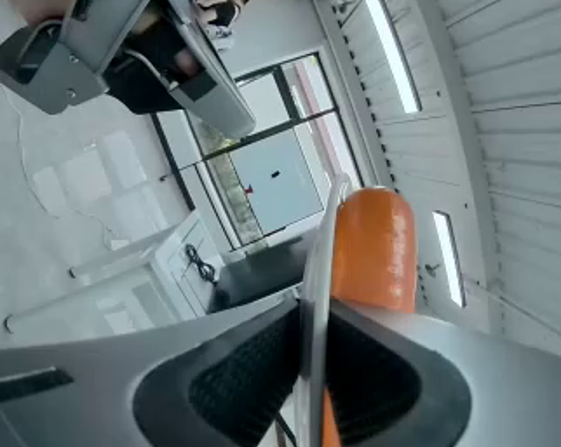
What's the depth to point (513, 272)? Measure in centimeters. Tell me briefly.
Point (513, 272) sits 201.7 centimeters from the camera.

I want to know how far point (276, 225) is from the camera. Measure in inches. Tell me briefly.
In this image, the depth of point (276, 225) is roughly 141.6 inches.

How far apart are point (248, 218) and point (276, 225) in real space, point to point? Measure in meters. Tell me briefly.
A string stretched from point (248, 218) to point (276, 225) would measure 0.407 meters.

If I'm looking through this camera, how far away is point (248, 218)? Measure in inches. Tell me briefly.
The distance from the camera to point (248, 218) is 144.8 inches.

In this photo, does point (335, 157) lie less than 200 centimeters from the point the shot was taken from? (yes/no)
No

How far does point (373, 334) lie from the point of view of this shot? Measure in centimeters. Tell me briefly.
The range from the camera to point (373, 334) is 8.4 centimeters.

